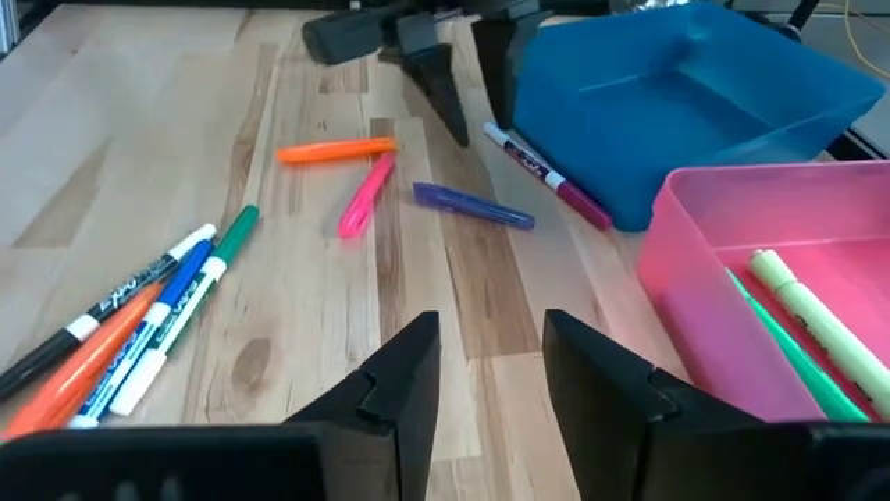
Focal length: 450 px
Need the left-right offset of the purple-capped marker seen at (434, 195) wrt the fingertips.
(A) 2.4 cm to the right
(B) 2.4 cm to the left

(B) 2.4 cm to the left

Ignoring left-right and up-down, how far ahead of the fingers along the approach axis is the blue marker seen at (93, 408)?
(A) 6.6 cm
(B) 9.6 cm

(A) 6.6 cm

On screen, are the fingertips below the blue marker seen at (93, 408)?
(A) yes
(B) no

(B) no

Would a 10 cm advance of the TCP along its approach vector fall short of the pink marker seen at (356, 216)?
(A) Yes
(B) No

(A) Yes

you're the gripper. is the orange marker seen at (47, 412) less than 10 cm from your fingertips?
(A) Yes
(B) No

(B) No

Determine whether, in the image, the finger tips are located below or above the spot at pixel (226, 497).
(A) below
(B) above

(B) above

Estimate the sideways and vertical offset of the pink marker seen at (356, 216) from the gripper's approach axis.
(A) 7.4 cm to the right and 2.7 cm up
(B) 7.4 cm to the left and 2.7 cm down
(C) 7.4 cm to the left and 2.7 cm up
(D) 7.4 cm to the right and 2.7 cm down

(B) 7.4 cm to the left and 2.7 cm down

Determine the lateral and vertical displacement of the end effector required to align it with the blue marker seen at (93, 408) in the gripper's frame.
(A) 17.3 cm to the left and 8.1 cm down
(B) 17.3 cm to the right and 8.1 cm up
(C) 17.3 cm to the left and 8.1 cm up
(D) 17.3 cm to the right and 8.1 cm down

(A) 17.3 cm to the left and 8.1 cm down

